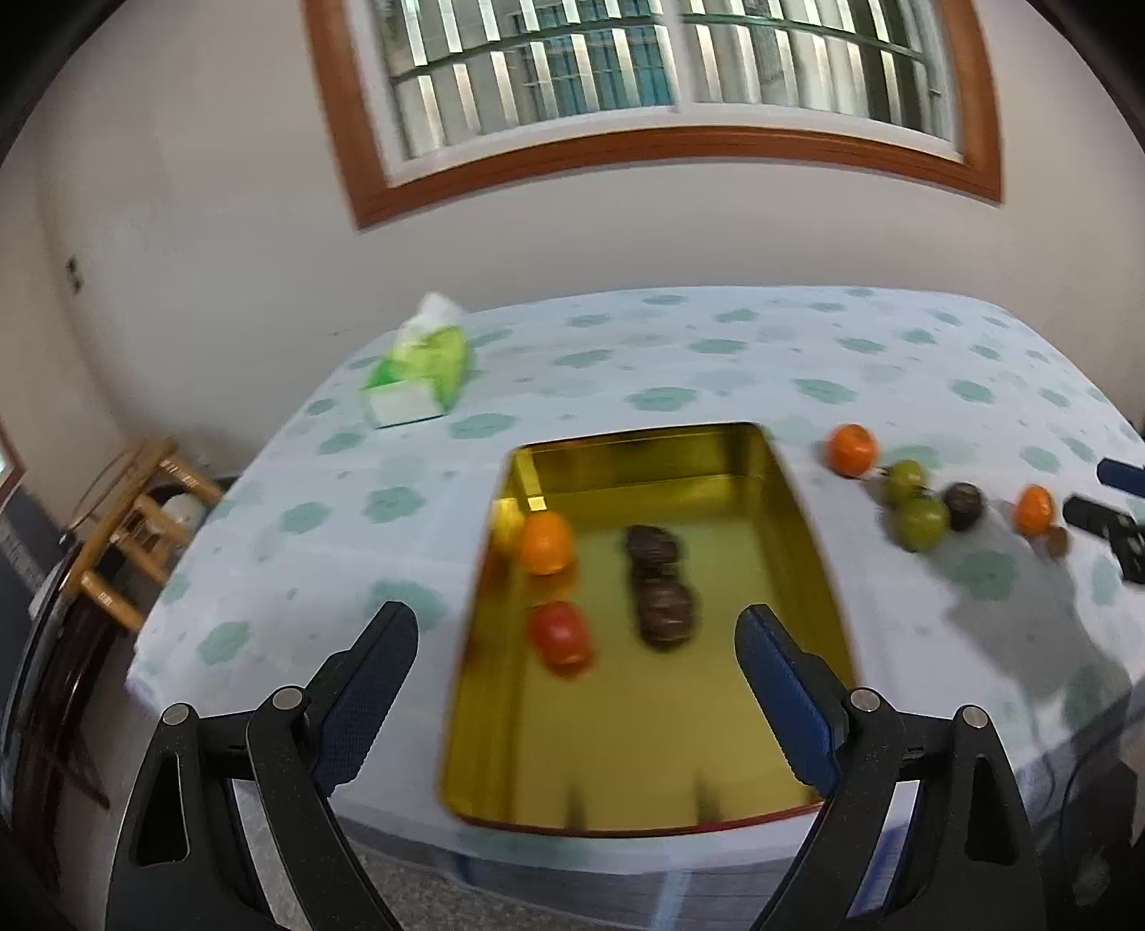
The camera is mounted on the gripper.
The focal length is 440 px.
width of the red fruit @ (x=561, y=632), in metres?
The red fruit @ (x=561, y=632): about 0.029 m.
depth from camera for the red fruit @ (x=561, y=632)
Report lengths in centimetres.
That's 21.5 cm.
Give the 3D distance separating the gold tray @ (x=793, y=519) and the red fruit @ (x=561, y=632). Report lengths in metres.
About 0.142 m.
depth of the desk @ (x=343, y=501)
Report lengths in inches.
It's about 14.7 in away.
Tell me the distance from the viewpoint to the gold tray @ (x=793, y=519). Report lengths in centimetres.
I'd estimate 22.7 cm.
